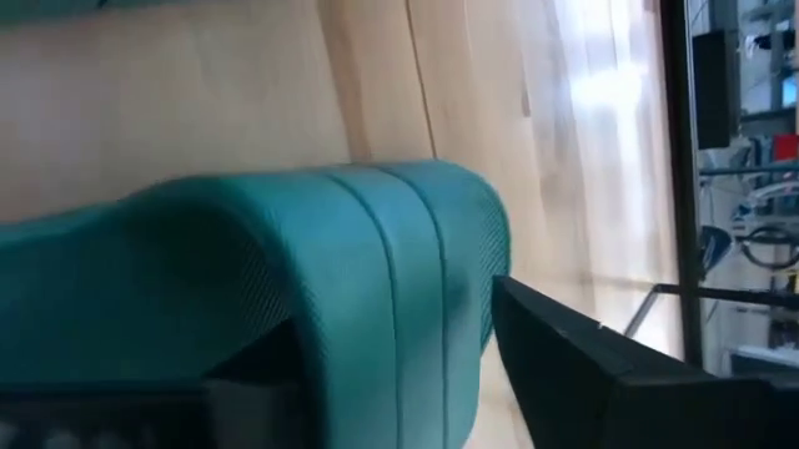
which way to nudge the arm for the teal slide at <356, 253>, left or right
left
